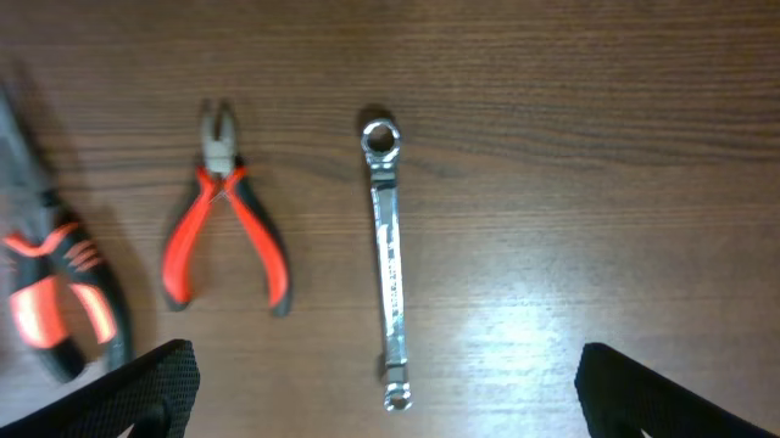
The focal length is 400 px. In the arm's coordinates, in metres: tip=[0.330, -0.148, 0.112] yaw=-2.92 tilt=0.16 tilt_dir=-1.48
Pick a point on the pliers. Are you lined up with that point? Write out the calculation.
Pliers: at (221, 174)
Spot straight below the gripper: (382, 224)
Gap right in the picture ≈ -0.080 m
Gap up in the picture ≈ 0.026 m
Picture right, in the arm's axes = (cos(yaw), sin(yaw)) = (cos(-2.92), sin(-2.92)) = (-0.976, -0.220)
Picture up, in the arm's axes = (-sin(yaw), cos(yaw)) = (0.220, -0.976)
Move = gap right × picture right + gap up × picture up = -0.080 × (-0.976, -0.220) + 0.026 × (0.220, -0.976) = (0.084, -0.008) m
New position = tip + move = (0.330, -0.148) + (0.084, -0.008) = (0.414, -0.156) m
Distance to move = √(0.084² + (-0.008)²) = 0.084 m
Lined up (within 0.02 m)? 0.084 ≥ 0.02, so no
